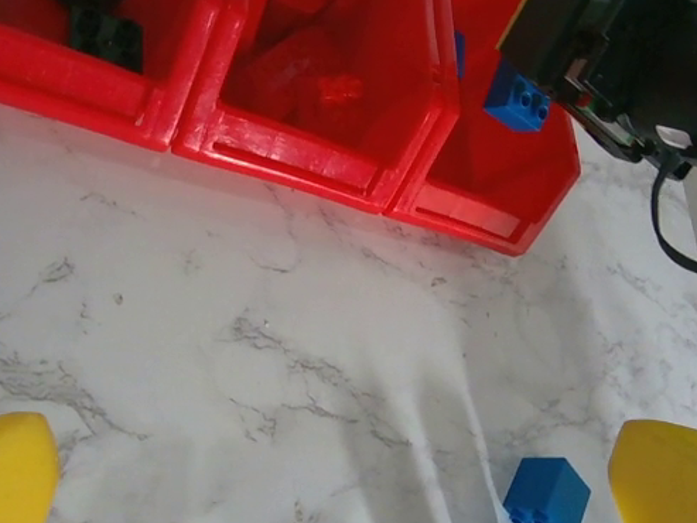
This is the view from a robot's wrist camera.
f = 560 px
Prompt: Estimate how far pixel (652, 397) lies from pixel (506, 260) in the physical scene. (Unit: mm)
Response: 203 millimetres

Prompt: Estimate how far pixel (156, 494) lies from pixel (291, 79) in the physical scene. (Unit: mm)
Response: 216 millimetres

Prompt: Estimate how far pixel (570, 166) lies from pixel (396, 307) in the physical scene. (Unit: mm)
Response: 142 millimetres

